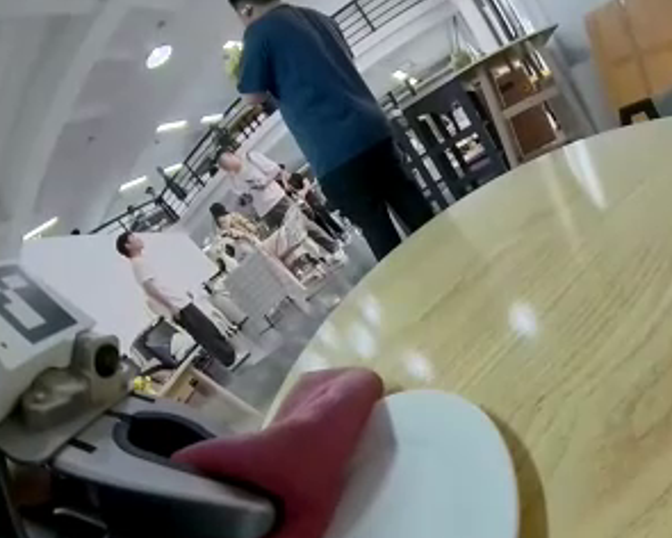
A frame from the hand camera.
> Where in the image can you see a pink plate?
pink plate not visible
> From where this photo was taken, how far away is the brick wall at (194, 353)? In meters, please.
not in the image
> Need to know the nearer one: the plate at (404, 493) or the point at (427, 295).
the plate at (404, 493)
